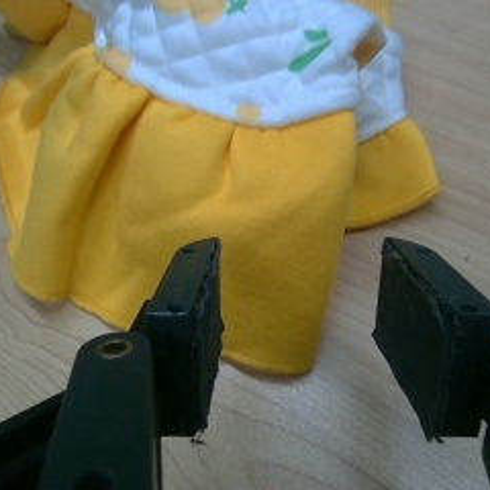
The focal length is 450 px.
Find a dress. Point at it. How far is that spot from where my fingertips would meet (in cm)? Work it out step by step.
Where the fingertips would meet: pixel (297, 270), depth ≈ 11.2 cm
Dress: pixel (192, 119), depth ≈ 14.2 cm
Forward = object depth − fingertip depth = 14.2 − 11.2 = 3.0 cm
Right of the fingertips ≈ -3.1 cm
Down from the fingertips ≈ -4.6 cm
Total distance = √(forward² + right² + down²) = √(3.0² + (-3.1)² + (-4.6)²) = 6.3 cm
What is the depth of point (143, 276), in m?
0.131
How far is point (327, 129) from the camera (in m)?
0.135
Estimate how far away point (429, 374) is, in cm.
7.5
